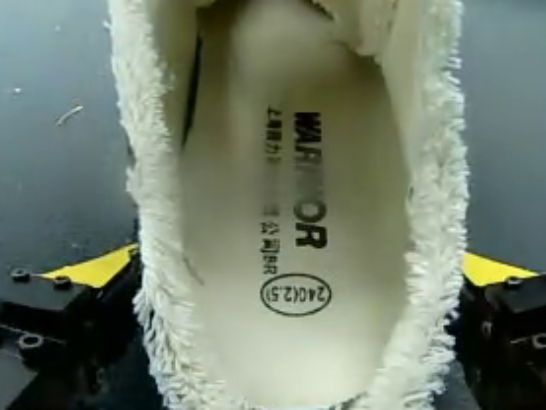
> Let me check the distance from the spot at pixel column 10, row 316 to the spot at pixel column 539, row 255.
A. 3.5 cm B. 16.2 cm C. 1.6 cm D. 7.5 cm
B
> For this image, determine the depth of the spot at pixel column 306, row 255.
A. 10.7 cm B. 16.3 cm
A
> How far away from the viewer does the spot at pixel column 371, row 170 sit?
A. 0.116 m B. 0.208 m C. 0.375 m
A
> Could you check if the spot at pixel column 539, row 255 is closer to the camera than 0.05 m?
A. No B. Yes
A
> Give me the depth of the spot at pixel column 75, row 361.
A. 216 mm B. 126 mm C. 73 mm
C
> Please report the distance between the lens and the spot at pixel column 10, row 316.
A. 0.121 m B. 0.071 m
B
